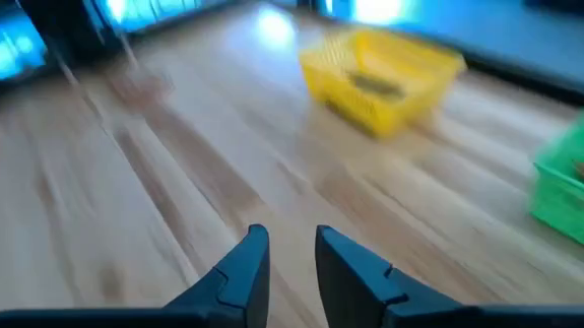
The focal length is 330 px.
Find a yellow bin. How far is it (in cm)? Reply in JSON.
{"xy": [381, 75], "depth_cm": 42.7}
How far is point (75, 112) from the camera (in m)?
0.49
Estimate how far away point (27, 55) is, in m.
0.55
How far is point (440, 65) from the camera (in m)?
0.35
